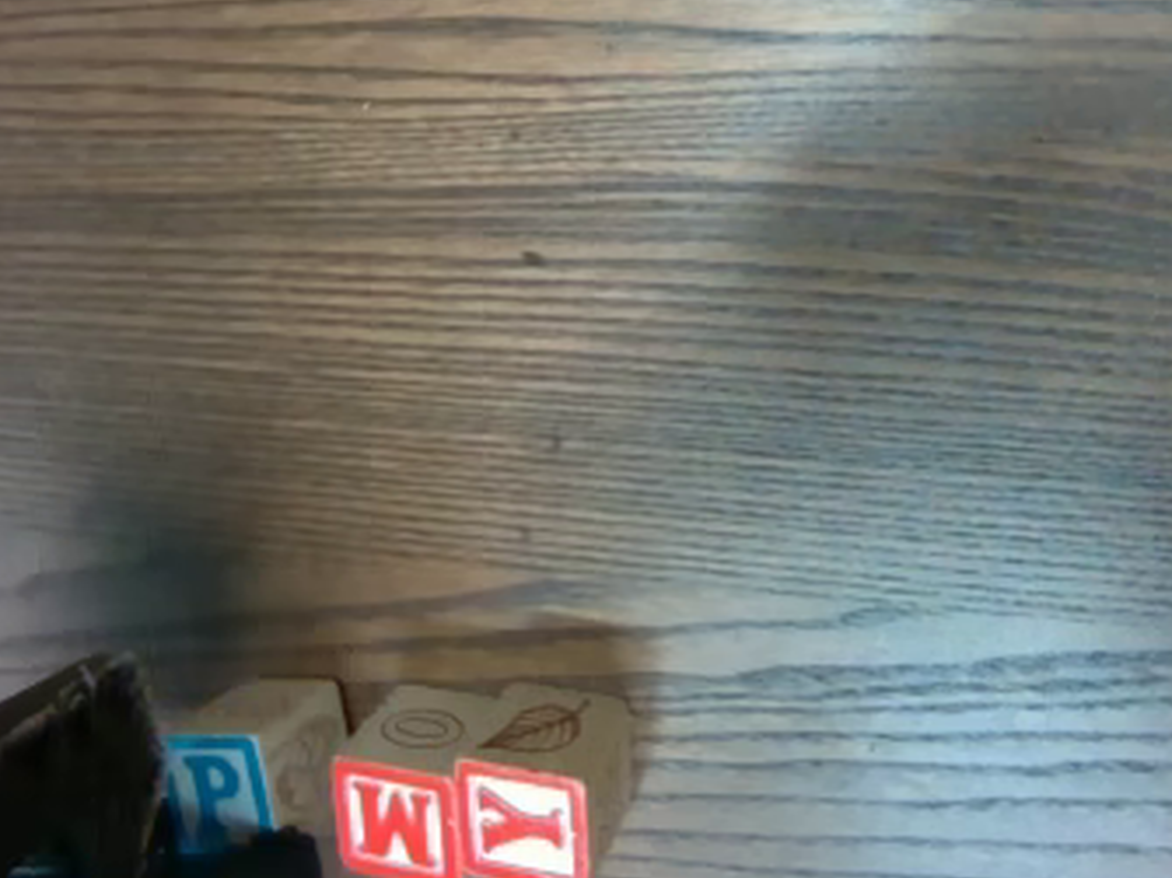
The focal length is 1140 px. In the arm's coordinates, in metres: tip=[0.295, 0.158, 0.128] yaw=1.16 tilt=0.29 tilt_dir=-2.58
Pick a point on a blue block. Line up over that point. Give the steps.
Blue block: at (222, 795)
Going straight down, the gripper lands at: (867, 303)
Gap right in the image ≈ -0.138 m
Gap up in the image ≈ -0.118 m
Image right, in the arm's axes = (cos(yaw), sin(yaw)) = (cos(1.16), sin(1.16)) = (0.399, 0.917)
Image up, in the arm's axes = (-sin(yaw), cos(yaw)) = (-0.917, 0.399)
Move = gap right × image right + gap up × image up = -0.138 × (0.399, 0.917) + (-0.118) × (-0.917, 0.399) = (0.053, -0.174) m
New position = tip + move = (0.295, 0.158) + (0.053, -0.174) = (0.348, -0.016) m
Distance to move = √(0.053² + (-0.174)²) = 0.182 m
Lined up before the move (within 0.02 m)? 0.182 ≥ 0.02, so no
